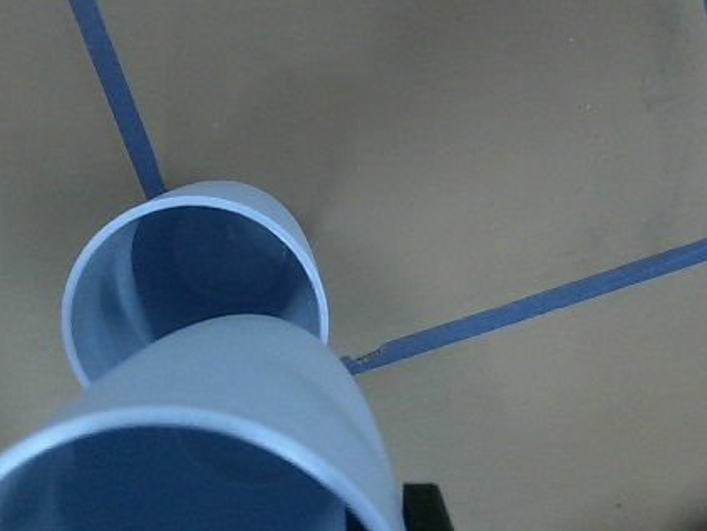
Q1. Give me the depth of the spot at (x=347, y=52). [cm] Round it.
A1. 31 cm

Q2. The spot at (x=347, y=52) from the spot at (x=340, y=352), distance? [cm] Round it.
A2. 13 cm

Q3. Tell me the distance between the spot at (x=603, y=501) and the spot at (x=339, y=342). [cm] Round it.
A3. 15 cm

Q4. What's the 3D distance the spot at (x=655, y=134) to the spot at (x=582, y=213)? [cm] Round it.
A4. 4 cm

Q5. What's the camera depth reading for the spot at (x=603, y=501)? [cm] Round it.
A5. 37 cm

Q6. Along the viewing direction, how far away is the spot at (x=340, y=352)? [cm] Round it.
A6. 34 cm

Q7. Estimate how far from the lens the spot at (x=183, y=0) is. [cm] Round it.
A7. 30 cm

